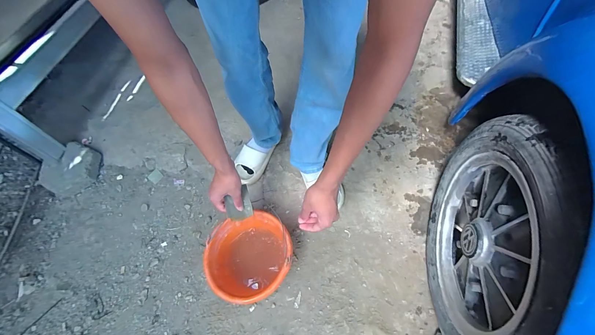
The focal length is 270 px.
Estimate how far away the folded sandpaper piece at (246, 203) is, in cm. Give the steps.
Opposite edges: (242, 184), (250, 216)
Physical span ≈ 8.4 cm
Apparent span = √((250 − 242)² + (216 − 184)²) = 33 px
Depth = focal length × physical span ÷ apparent span = 270 × 8.4 ÷ 33 = 68.7 cm
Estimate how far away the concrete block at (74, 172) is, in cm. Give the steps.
Opposite edges: (46, 189), (99, 151)
Physical span ≈ 25.1 cm
Apparent span = √((99 − 46)² + (189 − 151)²) = 65 px
Depth = focal length × physical span ÷ apparent span = 270 × 25.1 ÷ 65 = 104.3 cm
